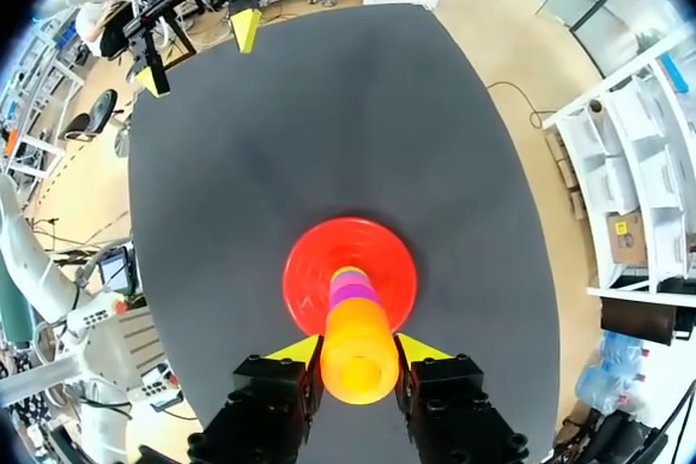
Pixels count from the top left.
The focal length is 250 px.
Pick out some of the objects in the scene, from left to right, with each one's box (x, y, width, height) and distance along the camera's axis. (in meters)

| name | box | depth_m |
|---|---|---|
| red plate | [283, 217, 134, 118] | 0.307 |
| cardboard box | [545, 129, 24, 33] | 1.070 |
| cardboard box | [557, 159, 20, 30] | 1.043 |
| cardboard box | [570, 191, 16, 30] | 1.021 |

